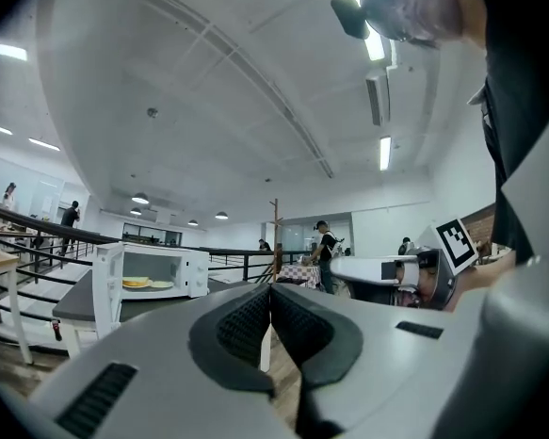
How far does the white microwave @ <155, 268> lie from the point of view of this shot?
0.69 m
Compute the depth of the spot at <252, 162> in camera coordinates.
3.93 m
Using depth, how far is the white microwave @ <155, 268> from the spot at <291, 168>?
4.19 m
